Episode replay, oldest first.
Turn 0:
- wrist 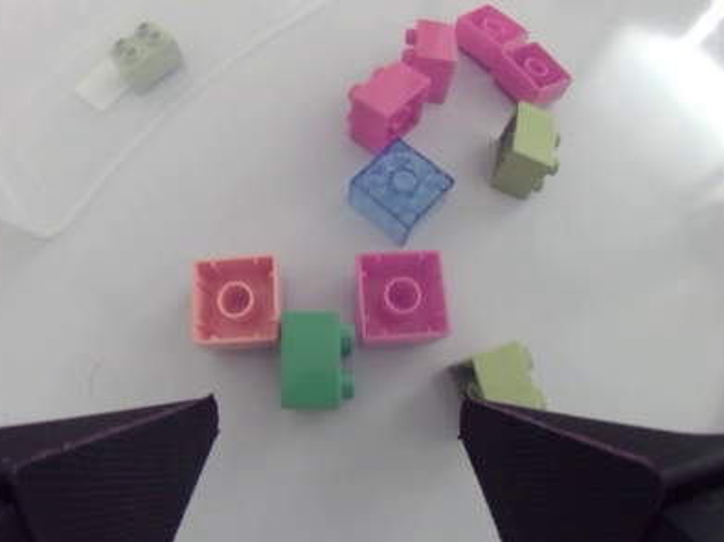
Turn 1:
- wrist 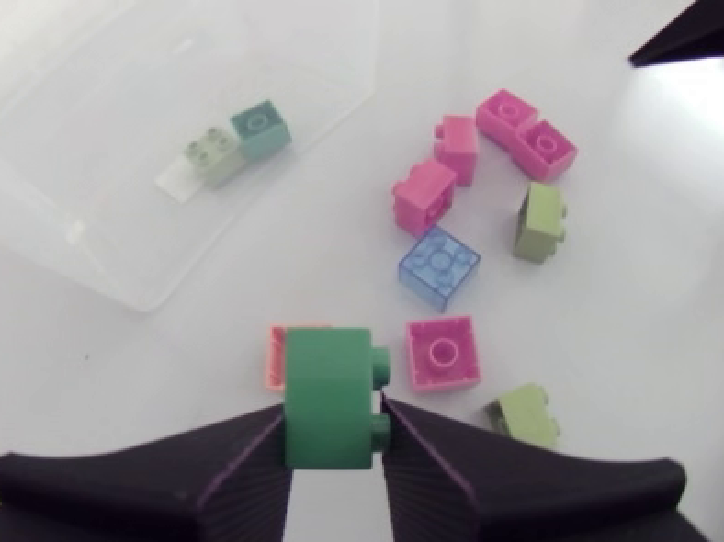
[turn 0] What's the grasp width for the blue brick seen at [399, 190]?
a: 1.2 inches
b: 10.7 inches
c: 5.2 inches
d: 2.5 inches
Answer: a: 1.2 inches
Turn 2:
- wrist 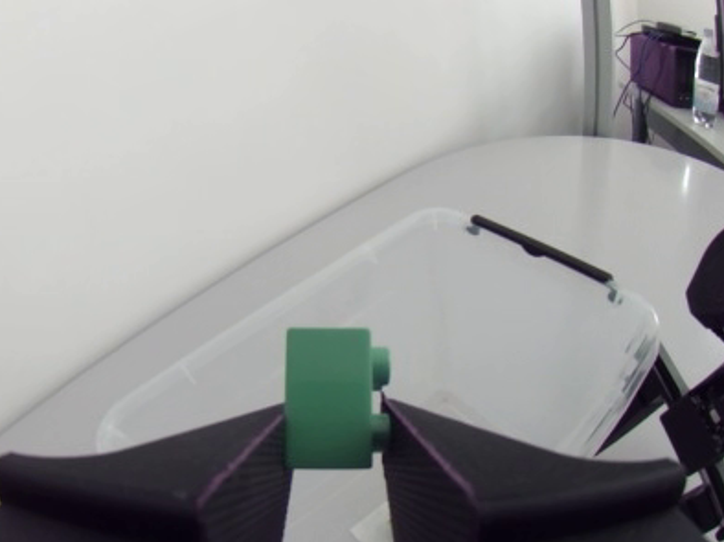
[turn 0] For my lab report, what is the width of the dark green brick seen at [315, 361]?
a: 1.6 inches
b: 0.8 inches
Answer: b: 0.8 inches
